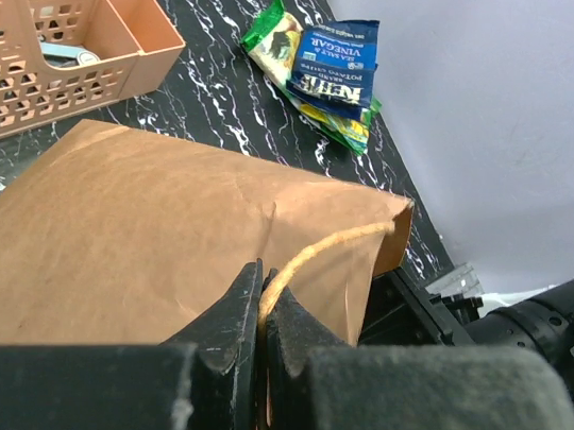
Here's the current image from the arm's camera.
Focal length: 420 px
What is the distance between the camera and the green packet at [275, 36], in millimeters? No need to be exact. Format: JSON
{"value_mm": 686}
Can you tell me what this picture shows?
A black gripper reaches toward a large piece of brown paper on a dark speckled countertop, with a perforated tan plastic basket and some colorful packets nearby.
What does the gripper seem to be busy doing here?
Handling a brown paper item
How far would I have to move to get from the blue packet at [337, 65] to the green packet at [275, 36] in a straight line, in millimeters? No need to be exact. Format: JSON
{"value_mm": 119}
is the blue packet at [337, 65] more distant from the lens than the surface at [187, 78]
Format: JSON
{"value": true}
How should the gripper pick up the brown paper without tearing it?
Pinch an edge of it gently and lift slowly without tugging.
